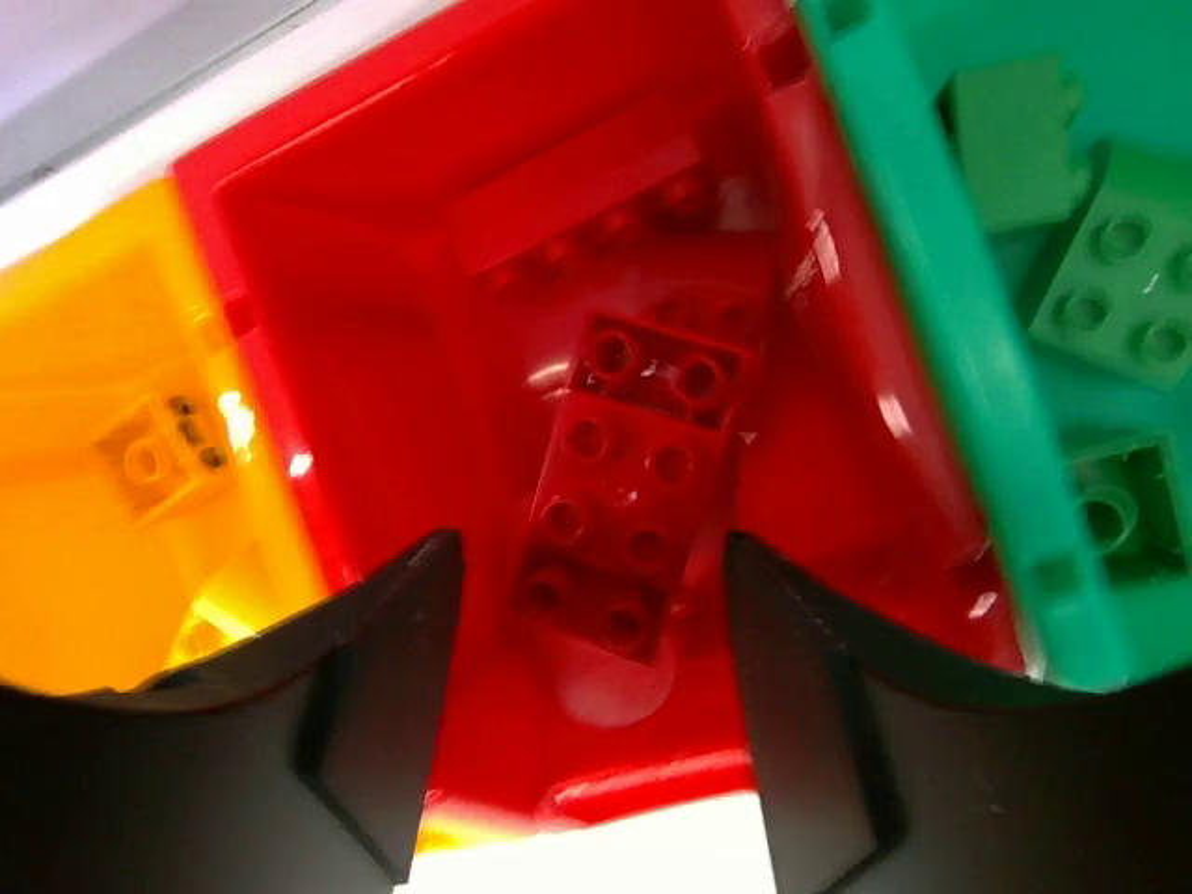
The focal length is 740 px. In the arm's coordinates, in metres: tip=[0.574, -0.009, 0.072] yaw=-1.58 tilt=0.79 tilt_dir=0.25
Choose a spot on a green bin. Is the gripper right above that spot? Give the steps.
Green bin: at (932, 317)
Going straight down, the gripper lands at: (614, 525)
Gap right in the picture ≈ 0.059 m
Gap up in the picture ≈ 0.043 m
Picture right, in the arm's axes = (cos(yaw), sin(yaw)) = (cos(-1.58), sin(-1.58)) = (-0.009, -1.000)
Picture up, in the arm's axes = (-sin(yaw), cos(yaw)) = (1.000, -0.009)
Move = gap right · picture right + gap up · picture up = 0.059 · (-0.009, -1.000) + 0.043 · (1.000, -0.009) = (0.042, -0.059) m
Target = tip + move = (0.574, -0.009) + (0.042, -0.059) = (0.616, -0.068) m
Distance to move = √(0.042² + (-0.059)²) = 0.072 m
Lined up (within 0.02 m)? 0.072 ≥ 0.02, so no
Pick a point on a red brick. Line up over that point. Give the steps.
Red brick: at (624, 503)
Going straight down, the gripper lands at: (614, 525)
Gap right in the picture ≈ 0.002 m
Gap up in the picture ≈ 0.005 m
Picture right, in the arm's axes = (cos(yaw), sin(yaw)) = (cos(-1.58), sin(-1.58)) = (-0.009, -1.000)
Picture up, in the arm's axes = (-sin(yaw), cos(yaw)) = (1.000, -0.009)
Move = gap right · picture right + gap up · picture up = 0.002 · (-0.009, -1.000) + 0.005 · (1.000, -0.009) = (0.005, -0.002) m
Target = tip + move = (0.574, -0.009) + (0.005, -0.002) = (0.579, -0.011) m
Distance to move = √(0.005² + (-0.002)²) = 0.005 m
Lined up to begin with (within 0.02 m)? 0.005 < 0.02, so yes
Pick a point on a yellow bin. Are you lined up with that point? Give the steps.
Yellow bin: at (75, 559)
Going straight down, the gripper lands at: (614, 525)
Gap right in the picture ≈ -0.165 m
Gap up in the picture ≈ -0.019 m
Picture right, in the arm's axes = (cos(yaw), sin(yaw)) = (cos(-1.58), sin(-1.58)) = (-0.009, -1.000)
Picture up, in the arm's axes = (-sin(yaw), cos(yaw)) = (1.000, -0.009)
Move = gap right · picture right + gap up · picture up = -0.165 · (-0.009, -1.000) + (-0.019) · (1.000, -0.009) = (-0.018, 0.165) m
Target = tip + move = (0.574, -0.009) + (-0.018, 0.165) = (0.556, 0.156) m
Distance to move = √((-0.018)² + 0.165²) = 0.166 m
Lined up (within 0.02 m)? 0.166 ≥ 0.02, so no
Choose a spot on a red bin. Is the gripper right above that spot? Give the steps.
Red bin: at (373, 243)
Going straight down, the gripper lands at: (614, 525)
Gap right in the picture ≈ -0.063 m
Gap up in the picture ≈ 0.068 m
Picture right, in the arm's axes = (cos(yaw), sin(yaw)) = (cos(-1.58), sin(-1.58)) = (-0.009, -1.000)
Picture up, in the arm's axes = (-sin(yaw), cos(yaw)) = (1.000, -0.009)
Move = gap right · picture right + gap up · picture up = -0.063 · (-0.009, -1.000) + 0.068 · (1.000, -0.009) = (0.069, 0.062) m
Target = tip + move = (0.574, -0.009) + (0.069, 0.062) = (0.643, 0.053) m
Distance to move = √(0.069² + 0.062²) = 0.093 m
Lined up (within 0.02 m)? 0.093 ≥ 0.02, so no
